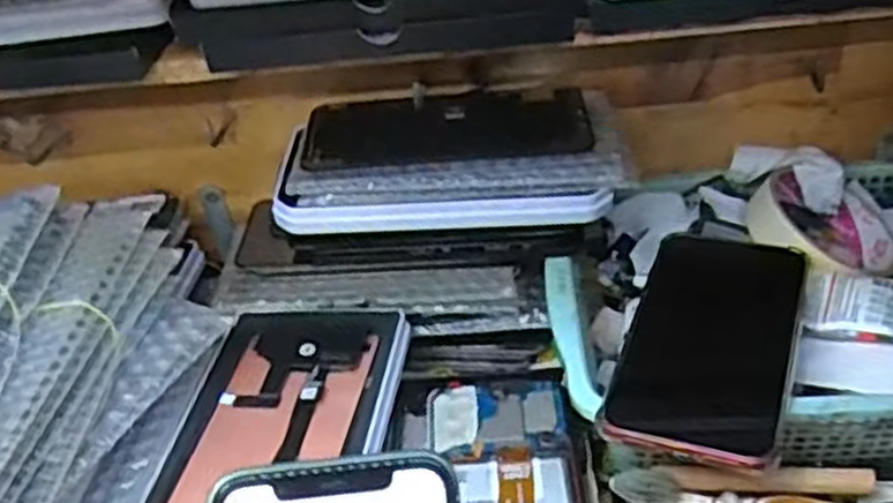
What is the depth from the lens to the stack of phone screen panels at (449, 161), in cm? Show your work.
Edge pixels: (276, 179), (626, 163)
True size parallel to the image plane ~ 18.9 cm
Size in the image = sqrt((626 - 276)**2 + (179 - 163)**2) = 350 px
Focal length ~ 910 px
Depth = focal length * true size / size in the image = 910 * 18.9 / 350 = 49.1 cm
